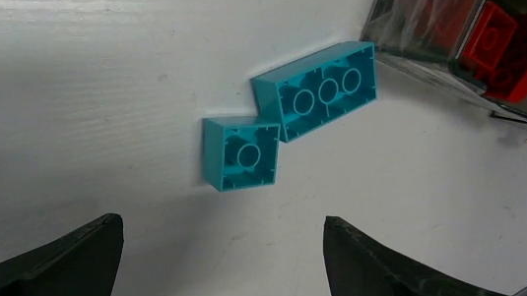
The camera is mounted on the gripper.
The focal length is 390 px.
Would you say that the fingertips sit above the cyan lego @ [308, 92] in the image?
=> No.
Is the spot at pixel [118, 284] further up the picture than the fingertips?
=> No.
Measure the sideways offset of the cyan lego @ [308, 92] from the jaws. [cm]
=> Right by 4 cm.
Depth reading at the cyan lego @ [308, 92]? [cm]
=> Around 19 cm.
